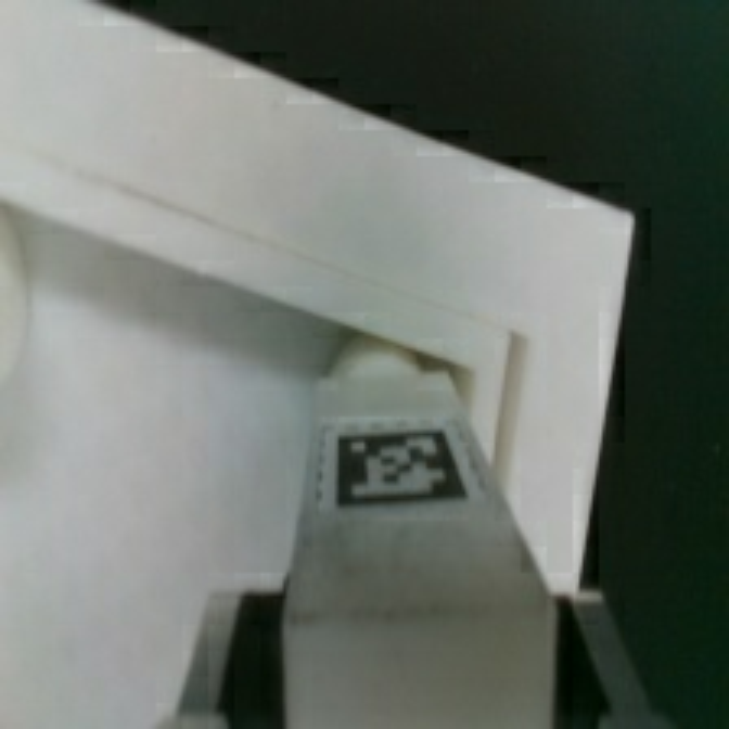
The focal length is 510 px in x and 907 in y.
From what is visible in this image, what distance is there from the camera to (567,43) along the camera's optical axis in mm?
143

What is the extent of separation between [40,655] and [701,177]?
8.30 inches

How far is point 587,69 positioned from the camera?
144mm

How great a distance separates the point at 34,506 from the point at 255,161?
9.4 centimetres

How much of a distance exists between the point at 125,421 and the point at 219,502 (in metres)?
0.030

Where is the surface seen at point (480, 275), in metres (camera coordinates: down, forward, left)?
(-0.011, 0.121, -0.026)

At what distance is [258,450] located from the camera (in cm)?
15.2

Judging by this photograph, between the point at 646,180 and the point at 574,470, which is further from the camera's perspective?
the point at 646,180

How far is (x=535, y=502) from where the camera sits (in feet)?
0.417

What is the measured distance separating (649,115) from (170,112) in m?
0.127

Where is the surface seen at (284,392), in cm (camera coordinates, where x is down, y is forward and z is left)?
(0.5, 15.0, 2.5)

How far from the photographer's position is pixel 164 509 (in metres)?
0.153

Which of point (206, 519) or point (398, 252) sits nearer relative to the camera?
point (398, 252)

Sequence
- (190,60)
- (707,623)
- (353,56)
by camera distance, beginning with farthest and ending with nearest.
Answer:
(707,623), (353,56), (190,60)

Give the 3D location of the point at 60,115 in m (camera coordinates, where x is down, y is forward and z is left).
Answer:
(-0.030, 0.115, 0.069)

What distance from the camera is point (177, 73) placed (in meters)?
0.114

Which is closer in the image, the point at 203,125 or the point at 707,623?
the point at 203,125

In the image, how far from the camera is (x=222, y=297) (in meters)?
0.146

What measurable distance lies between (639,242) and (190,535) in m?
0.140

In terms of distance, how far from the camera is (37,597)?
0.154m

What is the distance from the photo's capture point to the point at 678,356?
15.3 centimetres

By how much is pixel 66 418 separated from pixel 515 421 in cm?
12.5

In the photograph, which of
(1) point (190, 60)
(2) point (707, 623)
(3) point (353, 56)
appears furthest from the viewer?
(2) point (707, 623)
